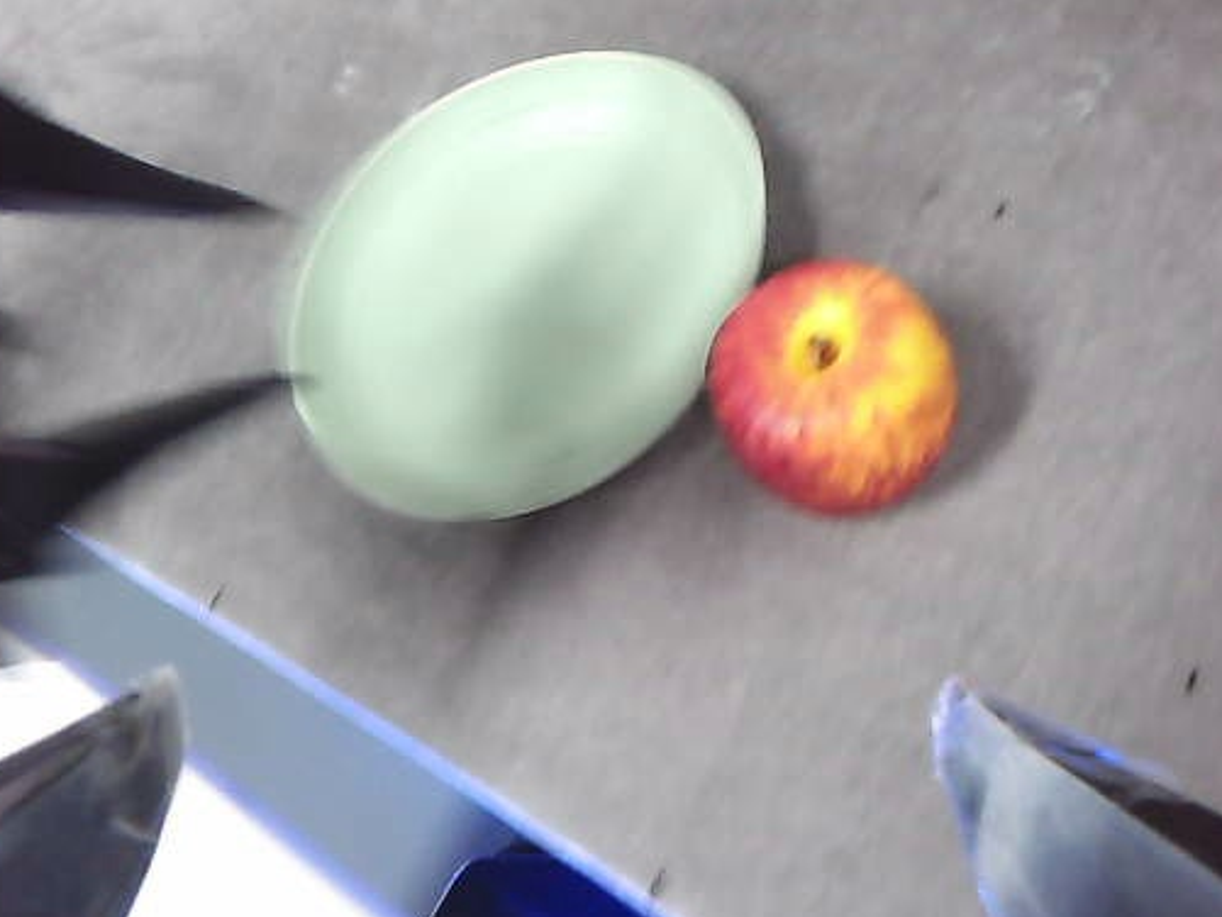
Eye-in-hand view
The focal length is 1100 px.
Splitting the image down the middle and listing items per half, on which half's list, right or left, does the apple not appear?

Left.

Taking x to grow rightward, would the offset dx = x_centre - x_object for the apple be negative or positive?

Negative.

